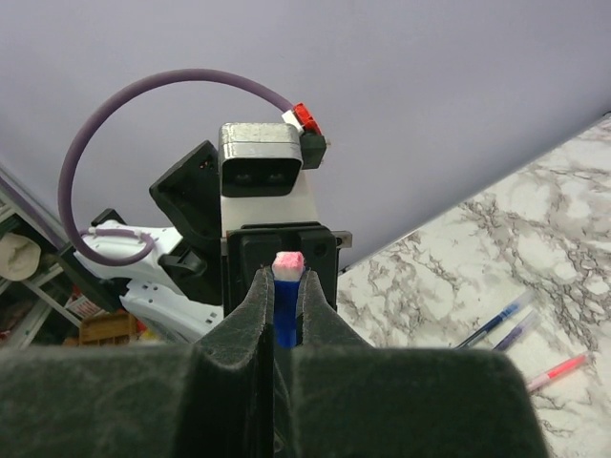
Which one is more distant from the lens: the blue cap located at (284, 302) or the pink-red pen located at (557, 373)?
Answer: Of the blue cap located at (284, 302) and the pink-red pen located at (557, 373), the one farther from the camera is the pink-red pen.
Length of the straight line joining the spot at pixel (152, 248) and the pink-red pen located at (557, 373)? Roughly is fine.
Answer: From the spot at pixel (152, 248) to the pink-red pen located at (557, 373) it is 459 mm.
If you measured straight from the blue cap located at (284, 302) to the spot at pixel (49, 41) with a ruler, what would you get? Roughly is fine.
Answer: The blue cap located at (284, 302) and the spot at pixel (49, 41) sit about 613 mm from each other.
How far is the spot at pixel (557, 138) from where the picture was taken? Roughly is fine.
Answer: The z-distance from the camera to the spot at pixel (557, 138) is 752 mm.
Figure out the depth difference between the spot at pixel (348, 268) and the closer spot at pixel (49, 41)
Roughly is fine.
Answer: The difference in camera distance, the spot at pixel (348, 268) minus the spot at pixel (49, 41), is 245 mm.
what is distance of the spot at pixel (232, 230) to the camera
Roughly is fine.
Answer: The spot at pixel (232, 230) is at a depth of 214 mm.
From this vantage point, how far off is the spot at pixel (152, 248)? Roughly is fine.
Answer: The image puts the spot at pixel (152, 248) at a depth of 387 mm.
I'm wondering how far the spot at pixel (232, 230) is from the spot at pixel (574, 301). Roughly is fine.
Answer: Taking depth into account, the spot at pixel (574, 301) and the spot at pixel (232, 230) are 458 mm apart.
